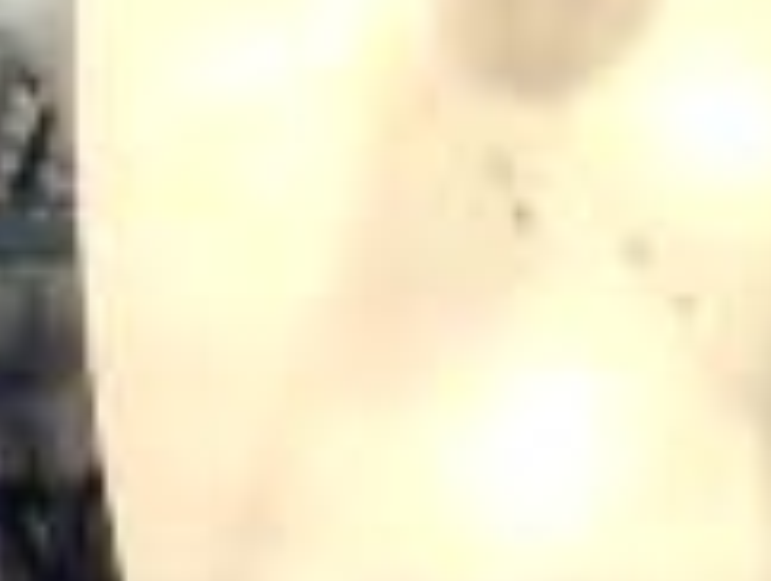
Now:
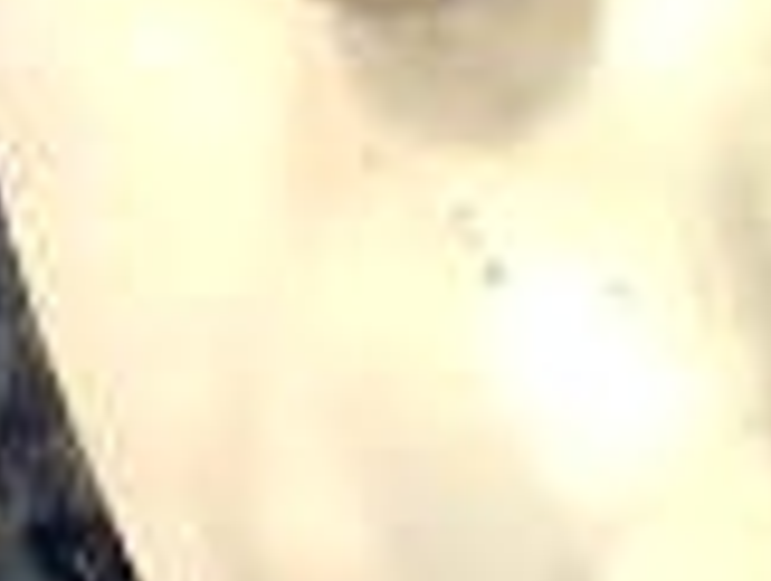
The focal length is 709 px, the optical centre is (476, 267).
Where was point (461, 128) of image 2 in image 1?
[518, 95]
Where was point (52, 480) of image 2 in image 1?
[29, 440]
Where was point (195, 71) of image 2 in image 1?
[287, 13]
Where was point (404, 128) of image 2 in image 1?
[466, 88]
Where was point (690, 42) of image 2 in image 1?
[736, 48]
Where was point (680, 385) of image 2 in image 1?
[677, 363]
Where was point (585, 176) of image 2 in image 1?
[622, 152]
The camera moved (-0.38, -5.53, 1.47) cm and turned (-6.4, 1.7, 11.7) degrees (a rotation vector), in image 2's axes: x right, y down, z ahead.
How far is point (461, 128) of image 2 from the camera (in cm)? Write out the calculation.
Match in image 1: (518, 95)
Lens distortion: small
With the camera's turn undone = (518, 95) rotated by (6.4, -1.7, -11.7) degrees = (453, 6)
Shift in y = 6 - 128 = -122 px
Pixels from centre = 6 - 267 = -261 px
Depth = (focal length * move down - pixels from centre * move ahead) / shift = (709 * (-5.53) - (-261) * 1.47) / (-122) = (-3920.77 - (-383.67)) / (-122) = -3537.1 / (-122) = 29.0 cm
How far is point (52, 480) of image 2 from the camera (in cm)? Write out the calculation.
Match in image 1: (29, 440)
Lens distortion: too large to triangulate
Depth ≈ 151.1 cm
